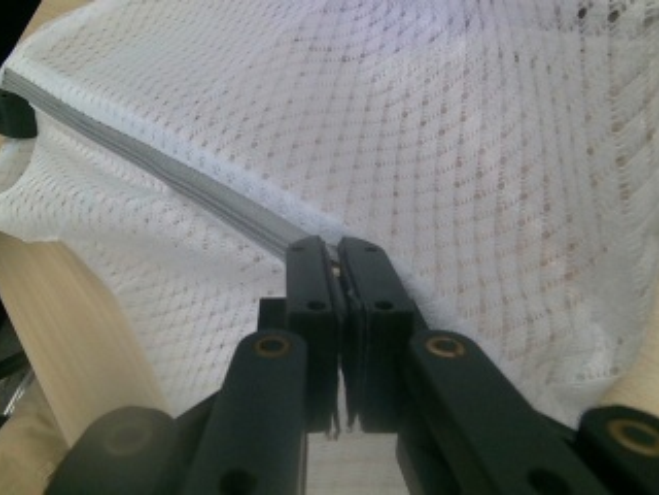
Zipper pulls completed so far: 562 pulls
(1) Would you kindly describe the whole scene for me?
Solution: A black two-fingered gripper reaches in from the bottom of the view over a white, hole-patterned fabric item. A grey zipper runs diagonally across the fabric towards the gripper's fingertips. The fabric is spread over a light wood-coloured surface.
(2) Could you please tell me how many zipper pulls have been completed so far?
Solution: 562 pulls
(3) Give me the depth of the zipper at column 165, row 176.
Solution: 17.6 centimeters
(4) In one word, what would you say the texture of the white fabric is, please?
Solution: Mesh
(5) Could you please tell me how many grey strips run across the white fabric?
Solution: There is one grey strip running across the white fabric.
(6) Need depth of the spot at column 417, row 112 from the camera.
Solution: 15.6 centimeters
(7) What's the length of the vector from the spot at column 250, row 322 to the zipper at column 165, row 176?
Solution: 7.0 centimeters
